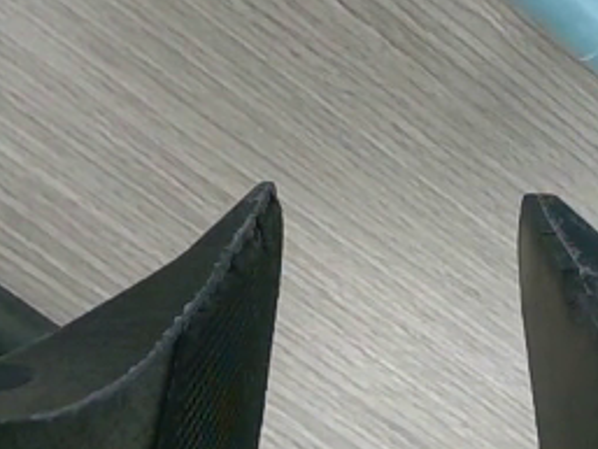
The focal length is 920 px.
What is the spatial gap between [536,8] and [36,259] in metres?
0.178

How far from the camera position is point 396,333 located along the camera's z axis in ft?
0.934

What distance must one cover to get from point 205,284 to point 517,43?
0.175 meters

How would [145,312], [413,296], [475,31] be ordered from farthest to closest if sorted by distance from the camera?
[413,296] → [475,31] → [145,312]

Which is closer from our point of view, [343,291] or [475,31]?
[475,31]

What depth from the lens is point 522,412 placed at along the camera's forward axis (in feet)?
0.947

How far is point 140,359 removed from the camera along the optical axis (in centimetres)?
8.6

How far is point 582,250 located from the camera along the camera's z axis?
0.114 metres

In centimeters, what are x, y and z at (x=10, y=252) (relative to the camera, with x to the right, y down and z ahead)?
(-8.4, 0.7, 28.6)

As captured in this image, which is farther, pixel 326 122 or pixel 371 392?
pixel 371 392

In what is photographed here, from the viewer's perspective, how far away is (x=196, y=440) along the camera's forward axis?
0.092 metres

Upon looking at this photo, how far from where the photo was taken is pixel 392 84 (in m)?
0.262

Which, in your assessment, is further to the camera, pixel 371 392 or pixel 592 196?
pixel 371 392

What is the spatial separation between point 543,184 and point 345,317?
7.2cm

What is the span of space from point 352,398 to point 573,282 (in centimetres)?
19.6

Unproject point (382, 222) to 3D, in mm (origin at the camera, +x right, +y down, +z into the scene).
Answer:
(25, -1, 275)

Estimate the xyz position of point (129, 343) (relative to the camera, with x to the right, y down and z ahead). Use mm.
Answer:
(-16, 11, 91)

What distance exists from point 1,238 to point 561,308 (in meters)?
0.216

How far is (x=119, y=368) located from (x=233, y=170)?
191 mm

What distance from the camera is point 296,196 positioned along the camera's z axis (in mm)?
274

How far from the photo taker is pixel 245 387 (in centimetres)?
11.9

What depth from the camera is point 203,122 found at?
270 millimetres

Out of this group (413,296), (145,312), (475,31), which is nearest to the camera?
(145,312)
